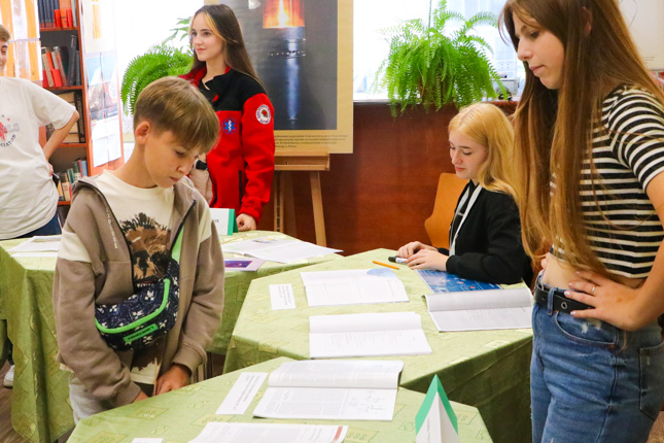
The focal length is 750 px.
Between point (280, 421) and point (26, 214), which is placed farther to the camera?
point (26, 214)

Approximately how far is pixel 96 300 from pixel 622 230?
1020 millimetres

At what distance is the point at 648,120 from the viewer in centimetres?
116

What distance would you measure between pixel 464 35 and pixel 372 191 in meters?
0.93

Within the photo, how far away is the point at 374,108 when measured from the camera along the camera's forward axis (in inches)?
155

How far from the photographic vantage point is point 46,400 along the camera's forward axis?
2.56m

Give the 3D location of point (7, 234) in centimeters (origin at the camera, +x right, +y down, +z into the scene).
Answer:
(-136, 5, 313)

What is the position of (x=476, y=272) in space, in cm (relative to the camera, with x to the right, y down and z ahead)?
(42, 15, 221)

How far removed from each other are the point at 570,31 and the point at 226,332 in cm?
169

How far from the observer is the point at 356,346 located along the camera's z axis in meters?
1.72

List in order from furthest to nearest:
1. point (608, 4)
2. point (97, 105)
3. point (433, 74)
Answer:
point (97, 105)
point (433, 74)
point (608, 4)

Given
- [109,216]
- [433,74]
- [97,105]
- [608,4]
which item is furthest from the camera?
[97,105]

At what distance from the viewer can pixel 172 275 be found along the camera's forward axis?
161 cm

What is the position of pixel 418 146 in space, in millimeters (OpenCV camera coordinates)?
(453, -392, 3971)

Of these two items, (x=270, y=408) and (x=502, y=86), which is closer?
(x=270, y=408)

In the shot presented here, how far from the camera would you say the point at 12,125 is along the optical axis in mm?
3125

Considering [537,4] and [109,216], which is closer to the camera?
[537,4]

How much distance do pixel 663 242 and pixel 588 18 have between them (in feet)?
1.25

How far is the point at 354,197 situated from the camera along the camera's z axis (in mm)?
4094

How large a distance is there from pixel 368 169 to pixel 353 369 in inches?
101

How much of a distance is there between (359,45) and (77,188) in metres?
4.53

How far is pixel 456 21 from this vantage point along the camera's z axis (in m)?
5.56

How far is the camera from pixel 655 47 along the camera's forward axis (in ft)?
12.1
